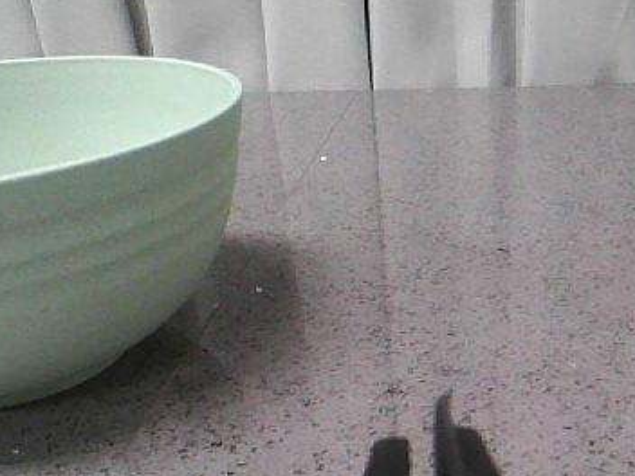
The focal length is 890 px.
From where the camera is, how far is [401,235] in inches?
17.62

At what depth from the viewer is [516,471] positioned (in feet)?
0.859

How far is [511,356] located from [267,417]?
0.093 m

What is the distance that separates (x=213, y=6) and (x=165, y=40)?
5.2 centimetres

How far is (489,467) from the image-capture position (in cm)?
9.9

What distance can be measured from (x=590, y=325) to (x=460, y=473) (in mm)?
260

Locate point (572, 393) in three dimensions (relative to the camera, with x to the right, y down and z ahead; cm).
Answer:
(8.8, 5.4, 29.8)

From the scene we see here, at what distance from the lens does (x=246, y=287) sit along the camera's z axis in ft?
1.321

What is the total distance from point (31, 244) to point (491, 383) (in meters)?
0.157

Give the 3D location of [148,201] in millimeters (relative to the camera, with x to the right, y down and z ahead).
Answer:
(-51, -11, 277)

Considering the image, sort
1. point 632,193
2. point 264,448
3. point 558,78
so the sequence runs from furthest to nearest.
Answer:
1. point 558,78
2. point 632,193
3. point 264,448

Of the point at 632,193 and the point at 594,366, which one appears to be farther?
the point at 632,193

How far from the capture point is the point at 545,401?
0.967ft

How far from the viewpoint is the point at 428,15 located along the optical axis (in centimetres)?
73.1

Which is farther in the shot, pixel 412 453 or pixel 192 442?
pixel 192 442

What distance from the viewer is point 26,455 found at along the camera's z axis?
0.975ft

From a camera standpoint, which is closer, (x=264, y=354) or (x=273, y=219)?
(x=264, y=354)

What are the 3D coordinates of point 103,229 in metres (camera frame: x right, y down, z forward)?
(-0.062, -0.002, 0.269)

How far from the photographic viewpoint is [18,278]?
10.32 inches

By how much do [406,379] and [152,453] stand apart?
90 mm

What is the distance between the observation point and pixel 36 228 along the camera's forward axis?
25.6 cm

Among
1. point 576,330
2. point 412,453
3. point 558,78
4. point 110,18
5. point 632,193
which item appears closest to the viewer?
point 412,453

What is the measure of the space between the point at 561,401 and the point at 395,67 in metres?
0.499
